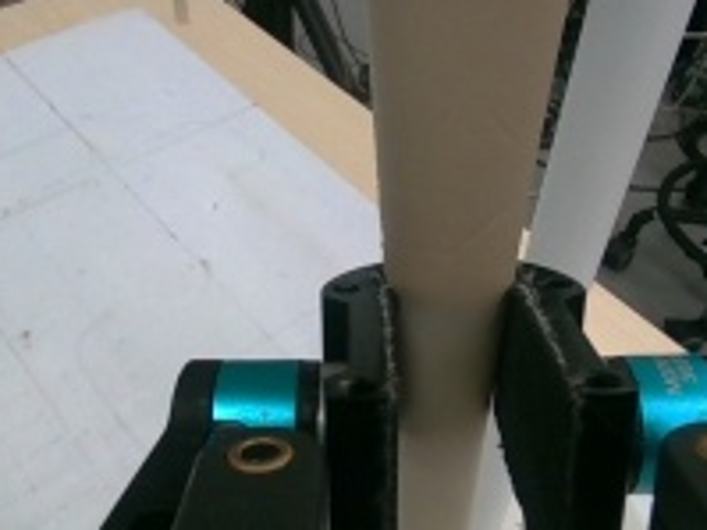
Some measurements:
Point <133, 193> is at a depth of 55.8 centimetres.
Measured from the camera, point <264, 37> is 73.0 centimetres away.
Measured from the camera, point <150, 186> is 56.5 centimetres away.
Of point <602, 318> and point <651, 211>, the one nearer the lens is point <602, 318>.
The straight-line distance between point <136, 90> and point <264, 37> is 14.8 centimetres.
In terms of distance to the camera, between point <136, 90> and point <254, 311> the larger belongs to point <136, 90>.
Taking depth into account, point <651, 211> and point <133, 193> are 110.9 centimetres apart.
